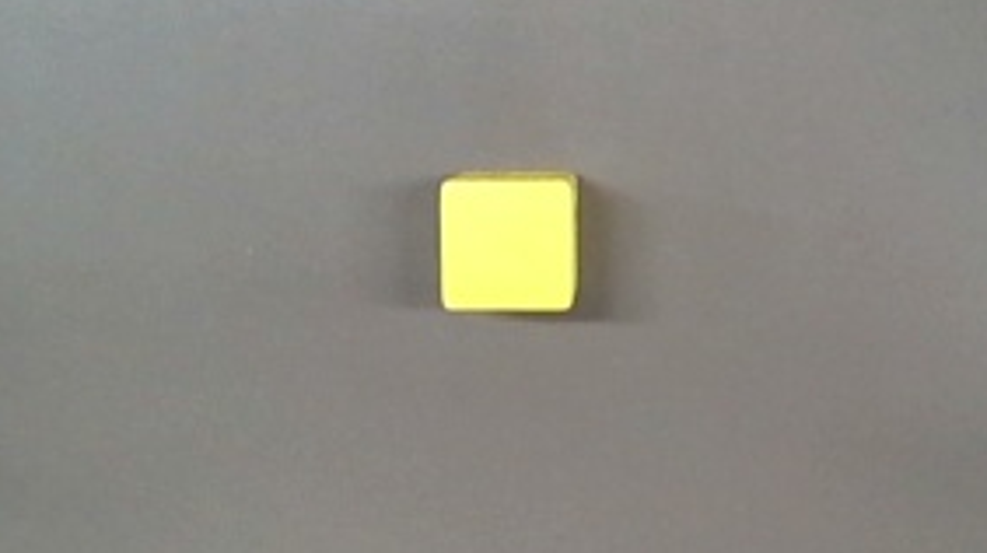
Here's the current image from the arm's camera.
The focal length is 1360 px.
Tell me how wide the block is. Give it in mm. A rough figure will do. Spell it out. fifty millimetres
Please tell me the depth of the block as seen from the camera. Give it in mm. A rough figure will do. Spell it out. five hundred three millimetres
